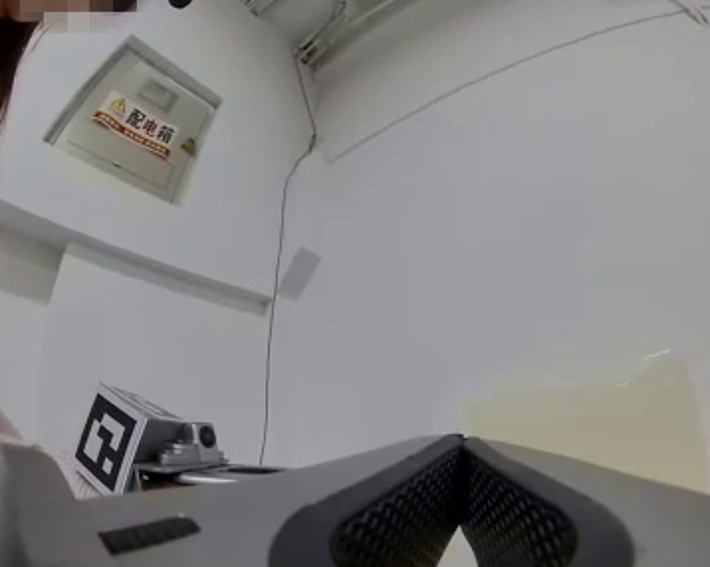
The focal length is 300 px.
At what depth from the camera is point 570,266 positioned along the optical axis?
0.54 metres

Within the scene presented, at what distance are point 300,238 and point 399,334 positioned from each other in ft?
1.63

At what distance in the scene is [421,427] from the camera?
2.270 feet

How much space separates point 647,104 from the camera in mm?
463

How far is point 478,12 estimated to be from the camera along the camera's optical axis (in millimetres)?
978

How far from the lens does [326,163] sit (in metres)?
1.26

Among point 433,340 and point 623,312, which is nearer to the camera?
point 623,312

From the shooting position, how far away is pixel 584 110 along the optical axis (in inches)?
23.14

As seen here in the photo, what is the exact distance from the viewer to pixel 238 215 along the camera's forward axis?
1039mm

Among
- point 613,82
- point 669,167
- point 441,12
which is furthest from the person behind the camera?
point 441,12

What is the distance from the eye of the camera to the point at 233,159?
3.523 feet

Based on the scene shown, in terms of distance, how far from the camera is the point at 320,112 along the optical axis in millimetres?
1453

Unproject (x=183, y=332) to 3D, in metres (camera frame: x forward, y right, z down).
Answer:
(0.832, -0.476, 0.129)

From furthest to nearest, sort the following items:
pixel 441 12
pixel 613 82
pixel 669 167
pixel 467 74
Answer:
pixel 441 12, pixel 467 74, pixel 613 82, pixel 669 167

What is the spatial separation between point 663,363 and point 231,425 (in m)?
0.98

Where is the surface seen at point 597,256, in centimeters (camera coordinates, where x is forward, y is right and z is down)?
(50.0, 51.4, -6.0)

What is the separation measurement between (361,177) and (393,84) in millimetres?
477

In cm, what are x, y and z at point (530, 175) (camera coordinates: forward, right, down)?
(65.7, 43.9, -29.0)

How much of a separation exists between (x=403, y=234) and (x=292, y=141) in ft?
2.53

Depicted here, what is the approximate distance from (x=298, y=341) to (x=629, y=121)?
3.976 ft

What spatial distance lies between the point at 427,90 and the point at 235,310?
1.02m

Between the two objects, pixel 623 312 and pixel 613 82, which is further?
pixel 613 82

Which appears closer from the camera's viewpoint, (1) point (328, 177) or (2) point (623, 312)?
(2) point (623, 312)
